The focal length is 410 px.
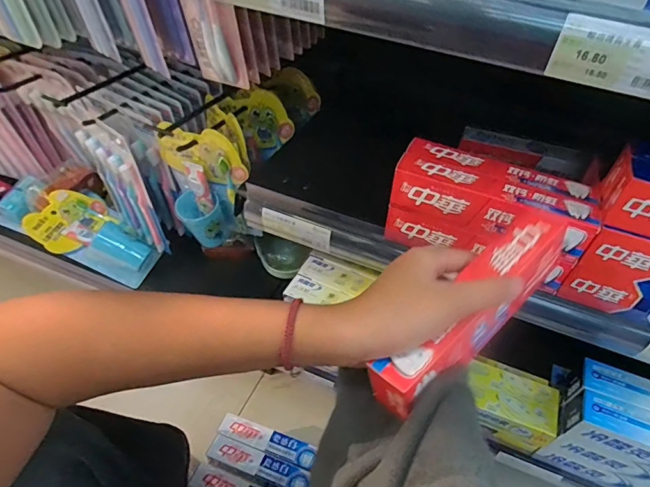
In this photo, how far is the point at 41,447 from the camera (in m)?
0.246

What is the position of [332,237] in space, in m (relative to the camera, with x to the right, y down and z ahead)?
(0.011, -0.005, 0.486)

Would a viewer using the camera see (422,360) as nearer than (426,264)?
Yes

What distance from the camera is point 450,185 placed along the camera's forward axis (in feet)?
1.266

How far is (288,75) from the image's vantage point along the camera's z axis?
2.383ft

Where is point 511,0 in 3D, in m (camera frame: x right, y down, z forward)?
(0.122, -0.156, 0.271)

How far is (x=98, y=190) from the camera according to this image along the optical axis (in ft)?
2.847

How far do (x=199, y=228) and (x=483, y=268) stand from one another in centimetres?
47.6

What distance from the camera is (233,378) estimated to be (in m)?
0.788

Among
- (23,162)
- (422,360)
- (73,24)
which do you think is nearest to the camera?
(422,360)

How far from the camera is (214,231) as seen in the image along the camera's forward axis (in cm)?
66.7

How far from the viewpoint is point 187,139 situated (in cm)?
58.6

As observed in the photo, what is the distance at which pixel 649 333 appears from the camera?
0.381m

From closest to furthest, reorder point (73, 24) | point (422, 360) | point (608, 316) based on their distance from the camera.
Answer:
point (422, 360) < point (608, 316) < point (73, 24)

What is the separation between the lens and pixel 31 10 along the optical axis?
1.831 ft

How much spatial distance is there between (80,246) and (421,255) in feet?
2.274

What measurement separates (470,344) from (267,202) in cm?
31.6

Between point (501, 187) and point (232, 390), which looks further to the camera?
point (232, 390)

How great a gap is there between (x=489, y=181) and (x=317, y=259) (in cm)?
27.1

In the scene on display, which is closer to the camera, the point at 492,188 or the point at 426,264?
the point at 426,264

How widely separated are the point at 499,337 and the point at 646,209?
1.385ft

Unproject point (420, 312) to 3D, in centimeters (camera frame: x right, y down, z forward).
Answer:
(5.9, 4.3, 24.2)

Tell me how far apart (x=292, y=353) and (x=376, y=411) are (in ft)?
0.257
